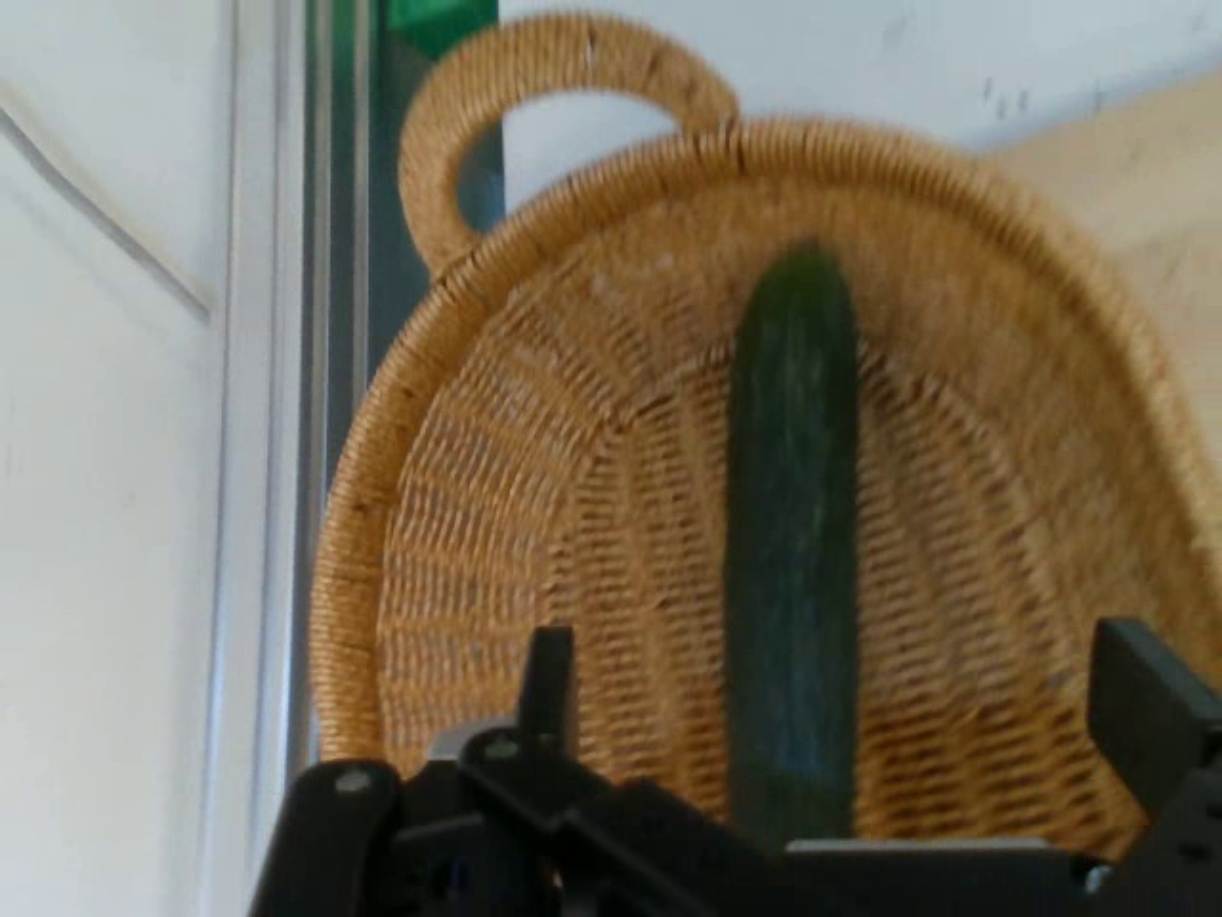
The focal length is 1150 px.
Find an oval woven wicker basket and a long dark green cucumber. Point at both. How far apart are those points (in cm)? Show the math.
Oval woven wicker basket: pixel (518, 572), depth ≈ 39.7 cm
Long dark green cucumber: pixel (795, 554), depth ≈ 32.0 cm
Offset across the image ≈ 8.4 cm
Depth offset = 39.7 - 32.0 = 7.7 cm
Distance = sqrt(offset across the image^2 + depth offset^2) = sqrt(8.4^2 + 7.7^2) = 11.4 cm
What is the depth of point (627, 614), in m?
0.39
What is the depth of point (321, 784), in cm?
12.3
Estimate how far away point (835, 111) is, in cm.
41.5
